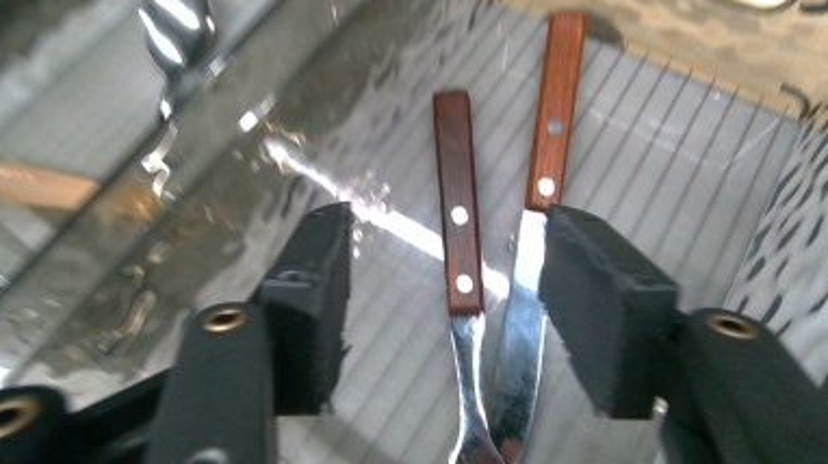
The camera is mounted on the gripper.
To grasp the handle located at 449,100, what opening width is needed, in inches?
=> 0.6 in
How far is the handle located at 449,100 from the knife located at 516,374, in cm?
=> 11.3 cm
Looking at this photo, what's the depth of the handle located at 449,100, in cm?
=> 20.5 cm
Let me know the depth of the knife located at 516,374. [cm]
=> 16.5 cm
